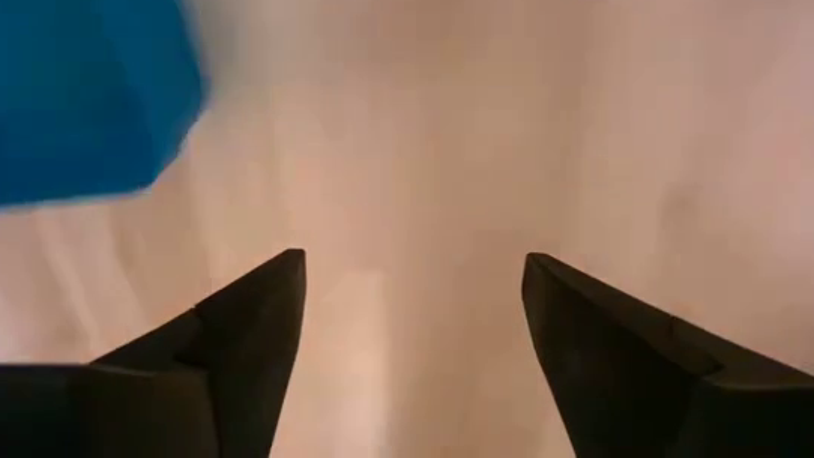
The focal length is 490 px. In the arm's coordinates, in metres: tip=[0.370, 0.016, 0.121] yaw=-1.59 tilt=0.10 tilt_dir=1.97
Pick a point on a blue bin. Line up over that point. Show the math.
Blue bin: at (45, 83)
Going straight down, the gripper lands at: (420, 130)
Gap right in the image: about -0.177 m
Gap up in the image: about 0.021 m
Image right, in the arm's axes = (cos(yaw), sin(yaw)) = (cos(-1.59), sin(-1.59)) = (-0.019, -1.000)
Image up, in the arm's axes = (-sin(yaw), cos(yaw)) = (1.000, -0.019)
Move = gap right * image right + gap up * image up = -0.177 * (-0.019, -1.000) + 0.021 * (1.000, -0.019) = (0.024, 0.177) m
Target = tip + move = (0.370, 0.016) + (0.024, 0.177) = (0.394, 0.193) m
Length of the move = sqrt(0.024^2 + 0.177^2) = 0.179 m
Lined up to begin with (within 0.02 m)? 0.179 >= 0.02, so no
